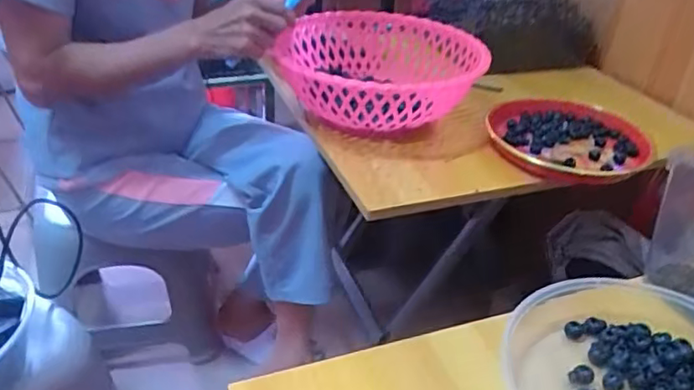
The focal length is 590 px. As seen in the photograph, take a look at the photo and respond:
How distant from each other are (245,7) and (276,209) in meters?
0.269

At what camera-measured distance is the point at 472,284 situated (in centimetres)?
112.1

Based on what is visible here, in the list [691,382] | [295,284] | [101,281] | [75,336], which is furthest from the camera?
[101,281]

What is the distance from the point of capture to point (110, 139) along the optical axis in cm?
83.4

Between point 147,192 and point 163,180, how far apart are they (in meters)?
0.029

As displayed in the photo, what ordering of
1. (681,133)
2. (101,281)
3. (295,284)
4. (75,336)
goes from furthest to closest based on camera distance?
(101,281)
(681,133)
(295,284)
(75,336)

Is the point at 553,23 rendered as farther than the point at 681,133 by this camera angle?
Yes

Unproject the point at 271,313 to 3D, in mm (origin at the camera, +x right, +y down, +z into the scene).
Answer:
(-143, 226, 1120)

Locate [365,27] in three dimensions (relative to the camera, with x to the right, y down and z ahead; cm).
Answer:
(3.2, -29.9, 104.7)

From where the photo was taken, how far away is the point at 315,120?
33.02 inches

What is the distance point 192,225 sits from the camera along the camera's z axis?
34.07 inches

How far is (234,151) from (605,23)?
0.796 m

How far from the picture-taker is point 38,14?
2.273 feet

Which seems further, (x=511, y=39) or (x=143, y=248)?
(x=511, y=39)

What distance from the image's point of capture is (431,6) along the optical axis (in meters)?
1.371

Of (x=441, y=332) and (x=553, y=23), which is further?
(x=553, y=23)

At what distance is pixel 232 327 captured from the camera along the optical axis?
3.771 feet

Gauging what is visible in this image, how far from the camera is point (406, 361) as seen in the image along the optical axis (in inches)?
18.28

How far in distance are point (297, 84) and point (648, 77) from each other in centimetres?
66.6

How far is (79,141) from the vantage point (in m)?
0.828

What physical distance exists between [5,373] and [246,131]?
42.5 centimetres

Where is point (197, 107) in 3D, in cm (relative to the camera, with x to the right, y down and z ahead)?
(-22.9, -13.4, 90.3)

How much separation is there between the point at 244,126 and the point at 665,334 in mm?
606
